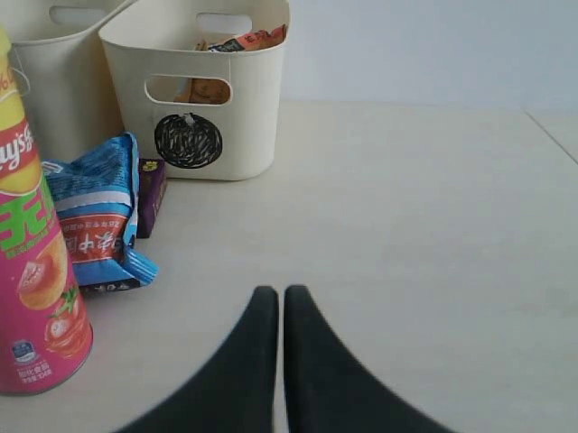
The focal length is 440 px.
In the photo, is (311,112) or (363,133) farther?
(311,112)

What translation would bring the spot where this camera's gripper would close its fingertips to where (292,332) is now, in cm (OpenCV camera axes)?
(0.2, -0.4, -2.9)

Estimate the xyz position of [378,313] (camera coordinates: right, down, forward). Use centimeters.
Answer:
(6.9, 8.8, 33.7)

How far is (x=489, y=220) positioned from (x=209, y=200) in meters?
0.275

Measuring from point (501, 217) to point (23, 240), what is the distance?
405mm

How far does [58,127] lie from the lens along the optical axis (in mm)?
440

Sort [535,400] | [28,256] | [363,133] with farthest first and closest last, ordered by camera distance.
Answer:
1. [363,133]
2. [535,400]
3. [28,256]

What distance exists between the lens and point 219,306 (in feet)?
1.104

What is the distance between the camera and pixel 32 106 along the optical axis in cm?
42.1

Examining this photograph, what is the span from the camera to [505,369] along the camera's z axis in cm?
30.2

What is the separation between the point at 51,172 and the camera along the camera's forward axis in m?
0.352

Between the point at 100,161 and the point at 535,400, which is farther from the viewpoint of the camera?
the point at 100,161

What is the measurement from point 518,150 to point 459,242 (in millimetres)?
219

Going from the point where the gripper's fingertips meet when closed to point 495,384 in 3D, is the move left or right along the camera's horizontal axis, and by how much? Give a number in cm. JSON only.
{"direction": "right", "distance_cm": 13.6}

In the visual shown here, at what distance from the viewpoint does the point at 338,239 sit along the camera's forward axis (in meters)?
0.404

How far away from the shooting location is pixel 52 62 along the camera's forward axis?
0.403 meters

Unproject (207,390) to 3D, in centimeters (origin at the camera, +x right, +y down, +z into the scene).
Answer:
(-1.2, 3.0, 7.0)

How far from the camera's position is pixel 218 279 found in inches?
14.16

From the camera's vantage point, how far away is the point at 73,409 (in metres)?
0.269

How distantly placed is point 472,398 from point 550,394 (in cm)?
5.2

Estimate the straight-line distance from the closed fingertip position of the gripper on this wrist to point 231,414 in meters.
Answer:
0.058

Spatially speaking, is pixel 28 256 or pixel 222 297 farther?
pixel 222 297

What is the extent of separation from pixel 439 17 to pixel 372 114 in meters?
0.148

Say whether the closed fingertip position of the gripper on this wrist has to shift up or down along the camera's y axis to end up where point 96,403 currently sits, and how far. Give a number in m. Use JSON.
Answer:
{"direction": "down", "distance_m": 0.093}

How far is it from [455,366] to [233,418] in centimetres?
28.2

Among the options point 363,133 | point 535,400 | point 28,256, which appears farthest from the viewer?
point 363,133

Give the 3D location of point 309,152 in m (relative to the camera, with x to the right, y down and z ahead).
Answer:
(0.026, -0.055, 0.533)
